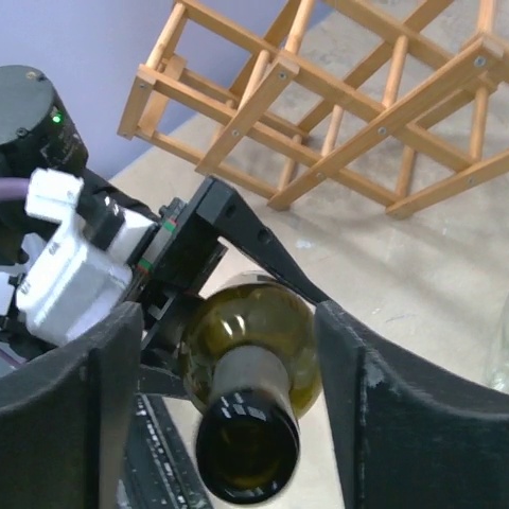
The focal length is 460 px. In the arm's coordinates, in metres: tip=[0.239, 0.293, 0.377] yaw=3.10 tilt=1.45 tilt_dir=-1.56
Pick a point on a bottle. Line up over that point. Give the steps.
Bottle: at (248, 355)
Going straight down, the gripper lands at: (281, 364)
Gap right in the picture ≈ -0.002 m
Gap up in the picture ≈ -0.008 m
Picture right, in the arm's axes = (cos(yaw), sin(yaw)) = (cos(3.10), sin(3.10)) = (-0.999, 0.042)
Picture up, in the arm's axes = (-sin(yaw), cos(yaw)) = (-0.042, -0.999)
Move = gap right * picture right + gap up * picture up = -0.002 * (-0.999, 0.042) + (-0.008) * (-0.042, -0.999) = (0.002, 0.008) m
Goal = tip + move = (0.239, 0.293) + (0.002, 0.008) = (0.241, 0.301) m
Length of the move = sqrt(0.002^2 + 0.008^2) = 0.008 m
Lined up already (within 0.02 m)? 0.008 < 0.02, so yes
